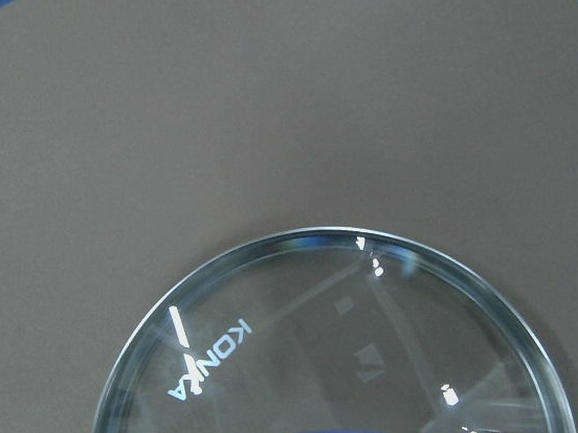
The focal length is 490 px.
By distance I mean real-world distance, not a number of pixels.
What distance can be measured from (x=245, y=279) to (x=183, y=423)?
6.1 cm

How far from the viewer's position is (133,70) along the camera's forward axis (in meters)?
0.20

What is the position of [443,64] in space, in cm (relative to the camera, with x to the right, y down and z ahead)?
(6.3, -6.2, 19.8)

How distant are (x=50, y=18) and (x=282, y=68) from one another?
0.10m

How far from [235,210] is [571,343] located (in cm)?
14.3

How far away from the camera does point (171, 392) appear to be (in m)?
0.19

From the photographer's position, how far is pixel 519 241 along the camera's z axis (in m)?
0.19

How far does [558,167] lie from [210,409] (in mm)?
169

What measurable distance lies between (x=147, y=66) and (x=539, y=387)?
202mm

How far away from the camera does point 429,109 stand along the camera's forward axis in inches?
7.74

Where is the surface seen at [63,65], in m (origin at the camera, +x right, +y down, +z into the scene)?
(-0.092, -0.062, 0.201)

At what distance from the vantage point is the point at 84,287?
7.68 inches

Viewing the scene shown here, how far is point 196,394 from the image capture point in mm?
190

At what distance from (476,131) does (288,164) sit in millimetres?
77

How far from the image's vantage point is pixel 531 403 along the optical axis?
7.33 inches

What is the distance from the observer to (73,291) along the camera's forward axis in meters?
0.20

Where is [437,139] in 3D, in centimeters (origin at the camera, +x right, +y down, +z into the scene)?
(6.0, -3.1, 19.6)

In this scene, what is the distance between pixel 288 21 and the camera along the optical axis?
20.0 centimetres
